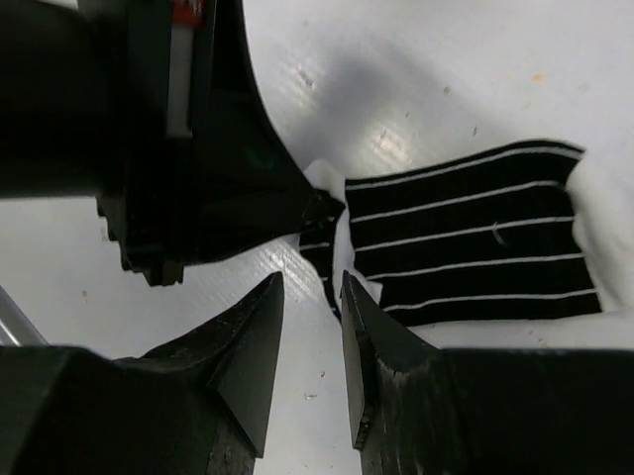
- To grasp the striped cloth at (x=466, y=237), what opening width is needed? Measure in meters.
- Around 0.104m.
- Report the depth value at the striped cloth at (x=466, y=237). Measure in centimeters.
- Around 19.4cm.
